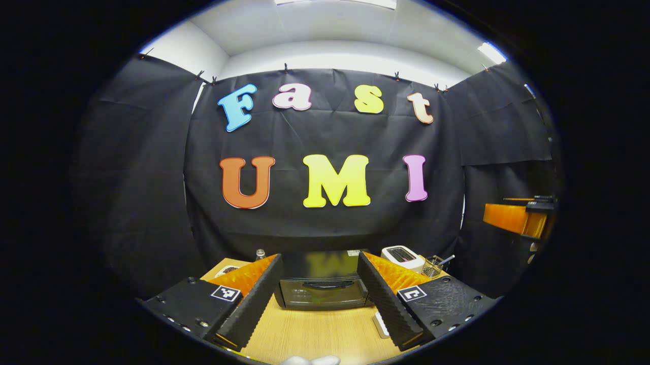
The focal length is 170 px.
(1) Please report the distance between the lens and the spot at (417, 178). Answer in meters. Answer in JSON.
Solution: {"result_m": 0.780}
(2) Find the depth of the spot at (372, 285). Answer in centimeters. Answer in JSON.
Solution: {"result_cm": 9.5}
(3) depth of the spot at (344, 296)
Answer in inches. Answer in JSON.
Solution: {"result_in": 14.0}
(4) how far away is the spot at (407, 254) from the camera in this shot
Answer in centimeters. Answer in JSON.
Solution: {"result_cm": 50.9}
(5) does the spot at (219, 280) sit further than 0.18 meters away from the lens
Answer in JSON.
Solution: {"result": false}
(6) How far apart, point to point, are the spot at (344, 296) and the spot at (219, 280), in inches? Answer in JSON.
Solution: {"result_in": 16.5}
